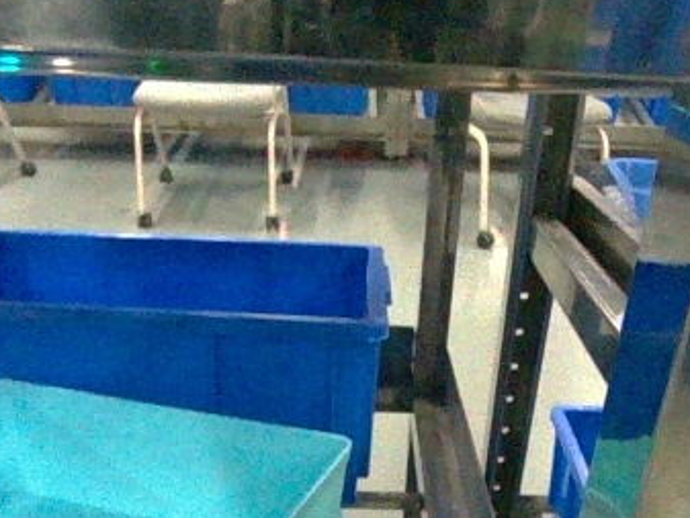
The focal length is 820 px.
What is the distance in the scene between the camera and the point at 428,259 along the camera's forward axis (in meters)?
0.76

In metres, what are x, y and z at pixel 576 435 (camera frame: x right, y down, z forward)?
(0.326, 0.248, 1.120)

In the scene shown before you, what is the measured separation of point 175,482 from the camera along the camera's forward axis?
0.66 m

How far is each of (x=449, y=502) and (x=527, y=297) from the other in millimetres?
390

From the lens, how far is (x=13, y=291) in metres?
1.05

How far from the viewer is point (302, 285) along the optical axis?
105.3 cm

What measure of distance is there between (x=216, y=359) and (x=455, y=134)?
0.951ft

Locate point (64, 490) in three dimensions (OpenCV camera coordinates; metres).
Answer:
(-0.241, 0.200, 0.697)

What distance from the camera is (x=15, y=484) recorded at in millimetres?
708

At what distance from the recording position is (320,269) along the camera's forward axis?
1.05 m

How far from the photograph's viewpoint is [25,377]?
711mm

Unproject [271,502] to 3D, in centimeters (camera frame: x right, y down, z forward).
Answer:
(-5.9, 19.6, 64.3)

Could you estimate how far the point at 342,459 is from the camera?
0.59 metres

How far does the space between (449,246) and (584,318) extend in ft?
0.45

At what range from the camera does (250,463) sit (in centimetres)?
64.3
